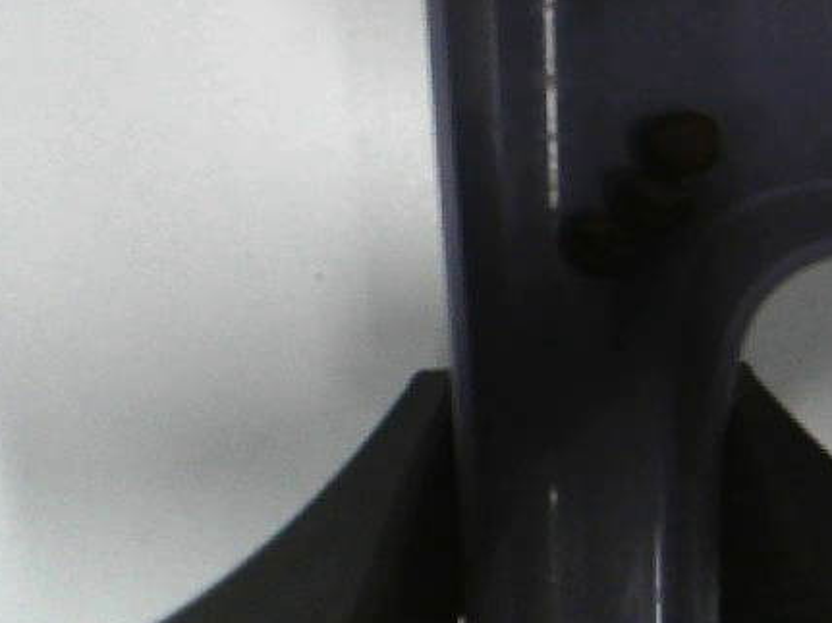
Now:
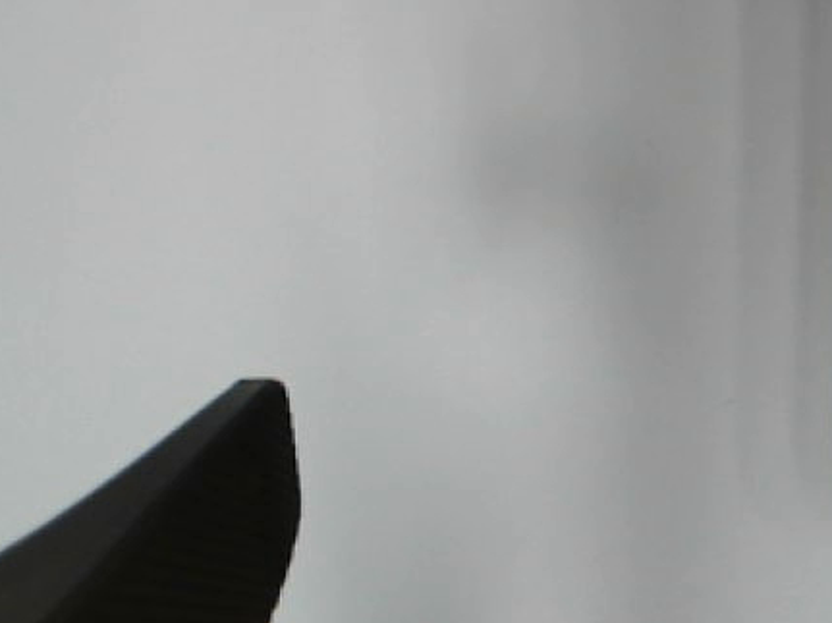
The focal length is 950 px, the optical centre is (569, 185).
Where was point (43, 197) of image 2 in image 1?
out of view
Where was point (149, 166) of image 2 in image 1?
out of view
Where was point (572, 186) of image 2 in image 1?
[414, 282]
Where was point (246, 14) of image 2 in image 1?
out of view
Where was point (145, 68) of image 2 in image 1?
out of view
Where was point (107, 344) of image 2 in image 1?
out of view
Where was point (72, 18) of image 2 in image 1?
out of view
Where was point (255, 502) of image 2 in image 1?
on the gripper
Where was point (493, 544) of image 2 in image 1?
out of view
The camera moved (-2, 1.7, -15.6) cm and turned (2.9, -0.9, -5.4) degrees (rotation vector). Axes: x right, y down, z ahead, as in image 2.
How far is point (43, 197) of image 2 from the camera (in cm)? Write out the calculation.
In image 1: out of view, so can't triangulate
Estimated depth ≈ 28.5 cm
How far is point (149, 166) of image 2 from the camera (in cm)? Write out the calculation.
In image 1: out of view, so can't triangulate
Estimated depth ≈ 28.2 cm
